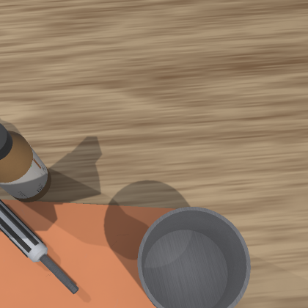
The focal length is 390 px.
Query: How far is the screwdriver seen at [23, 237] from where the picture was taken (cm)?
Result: 36.1 centimetres
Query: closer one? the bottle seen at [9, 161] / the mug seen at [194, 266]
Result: the bottle
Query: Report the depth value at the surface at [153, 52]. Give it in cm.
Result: 46.3 centimetres
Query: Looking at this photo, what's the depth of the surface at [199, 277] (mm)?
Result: 361 millimetres
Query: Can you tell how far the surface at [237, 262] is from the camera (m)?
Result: 0.322 metres
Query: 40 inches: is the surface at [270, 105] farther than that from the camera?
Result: no
